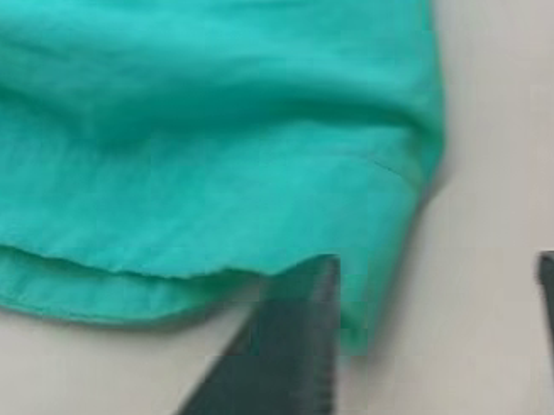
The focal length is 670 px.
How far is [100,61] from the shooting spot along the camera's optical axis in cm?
14.6

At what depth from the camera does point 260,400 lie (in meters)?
0.065

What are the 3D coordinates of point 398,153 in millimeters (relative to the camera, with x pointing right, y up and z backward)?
(26, 12, -142)

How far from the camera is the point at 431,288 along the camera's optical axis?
0.461ft

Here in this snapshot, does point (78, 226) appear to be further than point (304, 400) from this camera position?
Yes

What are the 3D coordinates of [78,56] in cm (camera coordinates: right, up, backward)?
(-4.1, 3.2, -14.7)

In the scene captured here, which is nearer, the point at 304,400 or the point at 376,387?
the point at 304,400

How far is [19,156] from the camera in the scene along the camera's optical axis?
158 millimetres

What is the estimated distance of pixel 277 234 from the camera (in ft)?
0.443

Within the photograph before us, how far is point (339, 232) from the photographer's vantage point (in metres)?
0.130

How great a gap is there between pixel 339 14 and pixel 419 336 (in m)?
0.075

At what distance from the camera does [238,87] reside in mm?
144

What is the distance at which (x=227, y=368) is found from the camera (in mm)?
70

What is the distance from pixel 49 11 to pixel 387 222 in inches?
3.35

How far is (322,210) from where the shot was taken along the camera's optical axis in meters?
0.132

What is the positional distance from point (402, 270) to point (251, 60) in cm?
5.5

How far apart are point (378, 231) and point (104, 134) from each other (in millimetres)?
67

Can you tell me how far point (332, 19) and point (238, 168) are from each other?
4.1 cm

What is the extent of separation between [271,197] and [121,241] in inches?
1.40

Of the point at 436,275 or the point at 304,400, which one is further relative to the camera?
the point at 436,275

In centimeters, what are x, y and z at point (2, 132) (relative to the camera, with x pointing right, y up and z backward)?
(-6.2, 1.7, -16.1)
